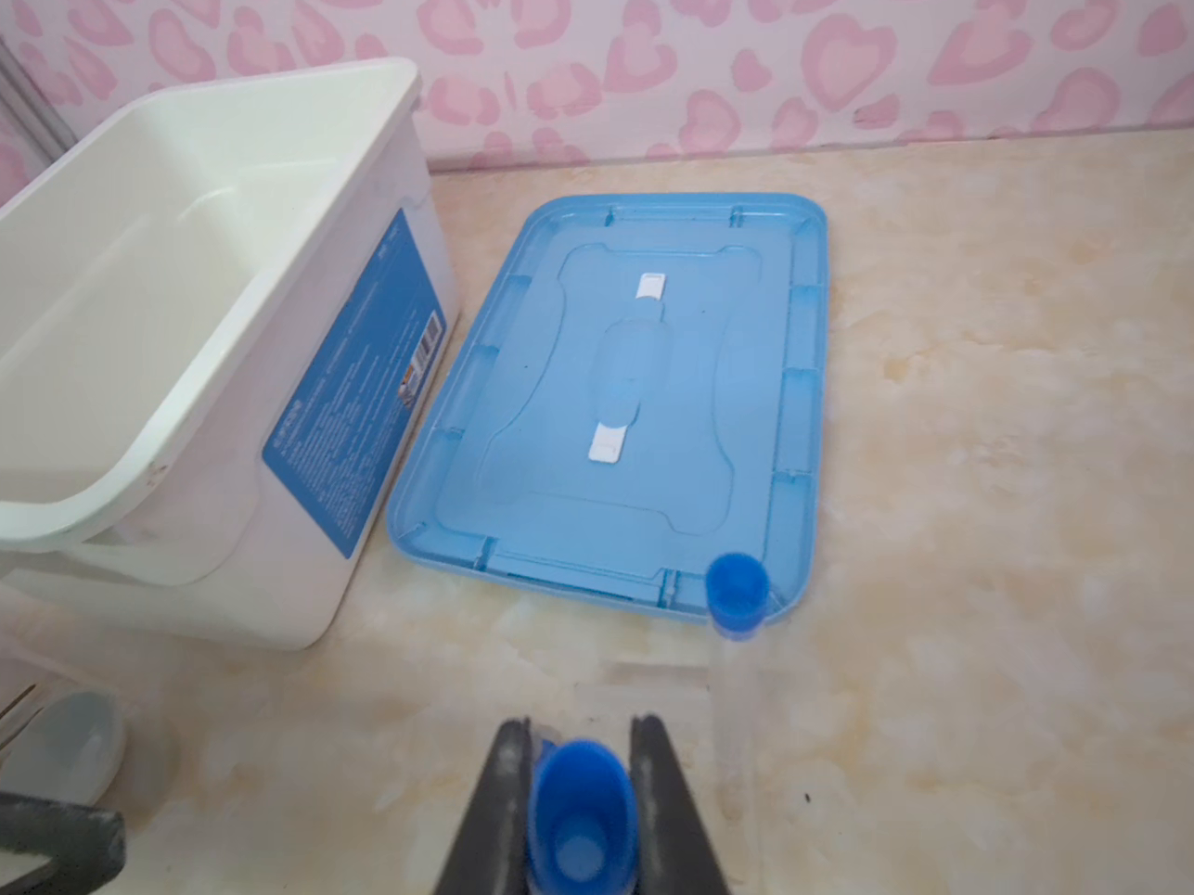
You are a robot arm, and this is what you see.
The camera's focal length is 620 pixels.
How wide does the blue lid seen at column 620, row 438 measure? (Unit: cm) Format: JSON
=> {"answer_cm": 25.0}
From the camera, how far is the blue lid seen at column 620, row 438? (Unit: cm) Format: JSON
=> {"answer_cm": 39.0}
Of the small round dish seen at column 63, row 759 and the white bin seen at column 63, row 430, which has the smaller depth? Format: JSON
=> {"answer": "small round dish"}
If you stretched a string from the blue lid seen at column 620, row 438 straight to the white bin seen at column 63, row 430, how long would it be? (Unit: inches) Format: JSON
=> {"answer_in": 13.8}
